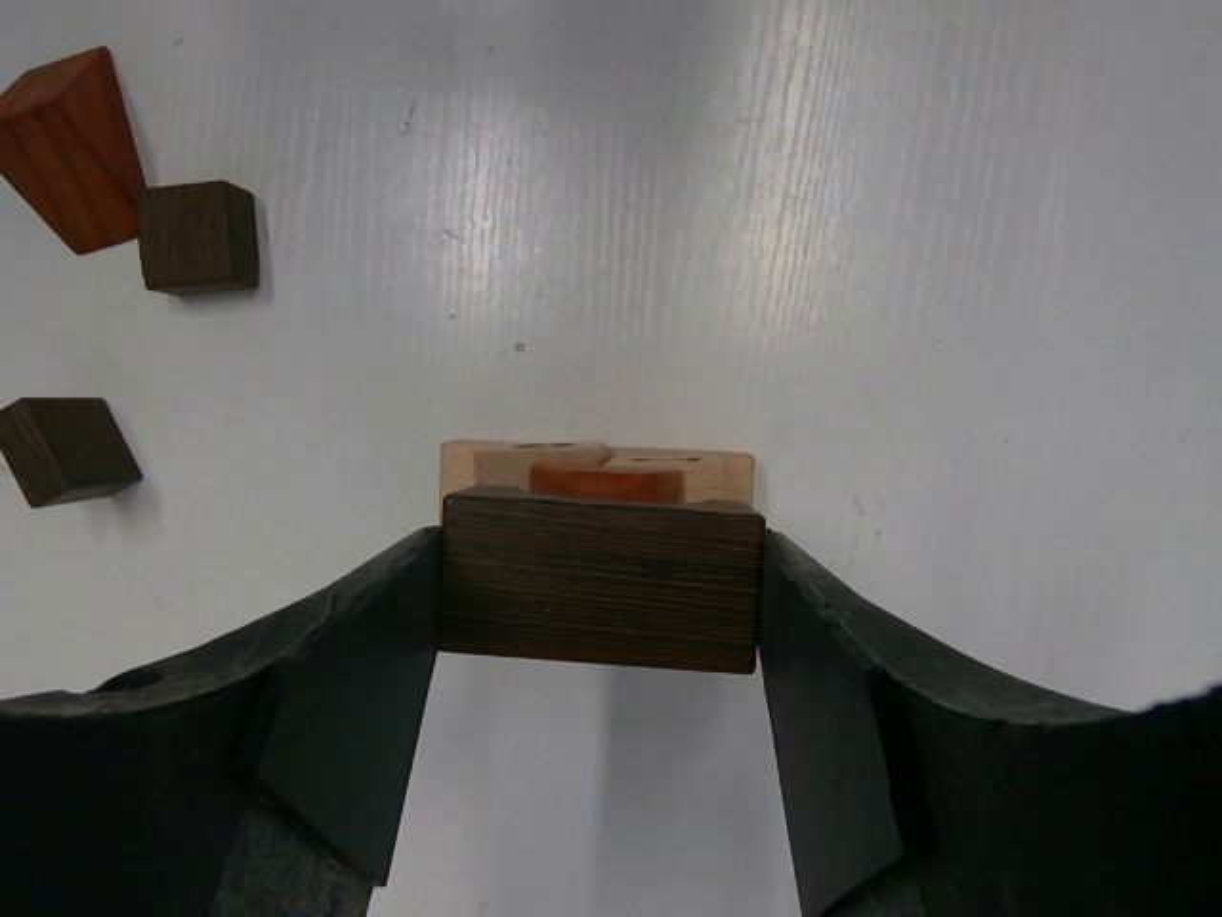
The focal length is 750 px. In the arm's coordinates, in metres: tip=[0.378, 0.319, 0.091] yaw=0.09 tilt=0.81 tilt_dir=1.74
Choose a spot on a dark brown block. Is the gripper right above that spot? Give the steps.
Dark brown block: pixel (602, 579)
Going straight down, the gripper lands at: (599, 547)
Error right in the image ≈ 0.002 m
Error up in the image ≈ -0.003 m
Image right, in the arm's axes = (cos(yaw), sin(yaw)) = (cos(0.09), sin(0.09)) = (0.996, 0.090)
Image up, in the arm's axes = (-sin(yaw), cos(yaw)) = (-0.090, 0.996)
Move = error right × image right + error up × image up = 0.002 × (0.996, 0.090) + (-0.003) × (-0.090, 0.996) = (0.002, -0.003) m
New position = tip + move = (0.378, 0.319) + (0.002, -0.003) = (0.380, 0.316) m
Length of the move = √(0.002² + (-0.003)²) = 0.004 m
Lined up (within 0.02 m)? 0.004 < 0.02, so yes
